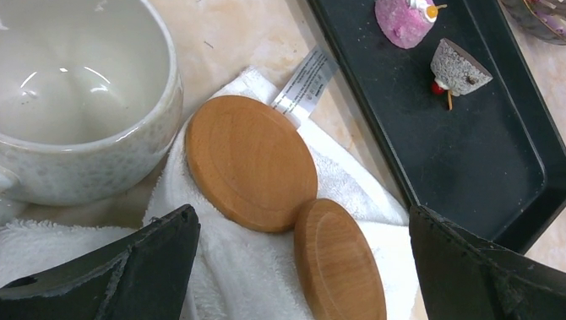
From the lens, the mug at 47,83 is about 19 cm away.
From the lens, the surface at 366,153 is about 29 cm away.
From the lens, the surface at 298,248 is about 19 cm away.
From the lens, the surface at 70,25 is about 18 cm away.
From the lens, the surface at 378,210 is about 27 cm away.
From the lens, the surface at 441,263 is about 11 cm away.
